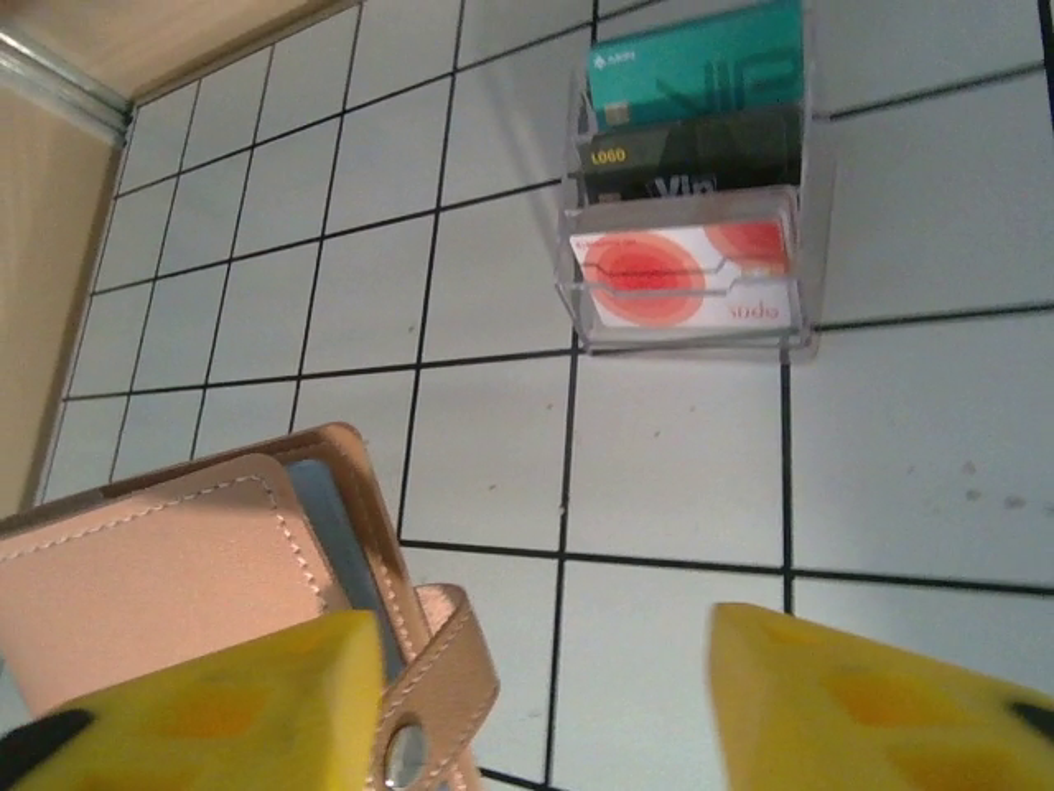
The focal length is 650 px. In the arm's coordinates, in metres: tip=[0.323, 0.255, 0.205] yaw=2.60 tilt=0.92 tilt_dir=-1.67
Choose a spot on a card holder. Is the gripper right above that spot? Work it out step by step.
Card holder: pixel (140, 575)
Going straight down, the gripper lands at: (784, 629)
Offset right in the picture ≈ -0.068 m
Offset up in the picture ≈ 0.012 m
Picture right, in the arm's axes = (cos(yaw), sin(yaw)) = (cos(2.60), sin(2.60)) = (-0.857, 0.516)
Picture up, in the arm's axes = (-sin(yaw), cos(yaw)) = (-0.516, -0.857)
Move = offset right × picture right + offset up × picture up = -0.068 × (-0.857, 0.516) + 0.012 × (-0.516, -0.857) = (0.052, -0.045) m
Goal = tip + move = (0.323, 0.255) + (0.052, -0.045) = (0.375, 0.210) m
Length of the move = √(0.052² + (-0.045)²) = 0.069 m
Lined up (within 0.02 m)? 0.069 ≥ 0.02, so no
